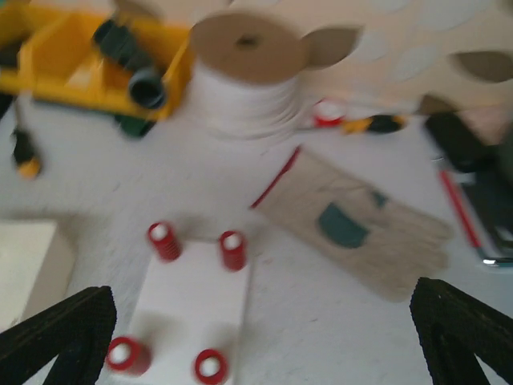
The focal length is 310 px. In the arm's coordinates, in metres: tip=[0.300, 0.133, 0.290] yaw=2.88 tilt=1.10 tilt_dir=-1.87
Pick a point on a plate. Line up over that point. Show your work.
Plate: pixel (192, 297)
Spot straight below the gripper: (242, 382)
Error right in the image ≈ -0.061 m
Error up in the image ≈ 0.084 m
Image right, in the arm's axes = (cos(yaw), sin(yaw)) = (cos(2.88), sin(2.88)) = (-0.966, 0.259)
Image up, in the arm's axes = (-sin(yaw), cos(yaw)) = (-0.259, -0.966)
Move = error right * image right + error up * image up = -0.061 * (-0.966, 0.259) + 0.084 * (-0.259, -0.966) = (0.037, -0.097) m
Goal = tip + move = (0.300, 0.133) + (0.037, -0.097) = (0.337, 0.036) m
Distance to move = sqrt(0.037^2 + (-0.097)^2) = 0.104 m
Lined up before moving (within 0.02 m)? 0.104 >= 0.02, so no
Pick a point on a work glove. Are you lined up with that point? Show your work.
Work glove: pixel (361, 224)
Spot straight below the gripper: (242, 382)
Error right in the image ≈ 0.150 m
Error up in the image ≈ 0.179 m
Image right, in the arm's axes = (cos(yaw), sin(yaw)) = (cos(2.88), sin(2.88)) = (-0.966, 0.259)
Image up, in the arm's axes = (-sin(yaw), cos(yaw)) = (-0.259, -0.966)
Move = error right * image right + error up * image up = 0.150 * (-0.966, 0.259) + 0.179 * (-0.259, -0.966) = (-0.191, -0.134) m
Goal = tip + move = (0.300, 0.133) + (-0.191, -0.134) = (0.109, -0.001) m
Distance to move = sqrt((-0.191)^2 + (-0.134)^2) = 0.233 m
Lined up (within 0.02 m)? 0.233 >= 0.02, so no
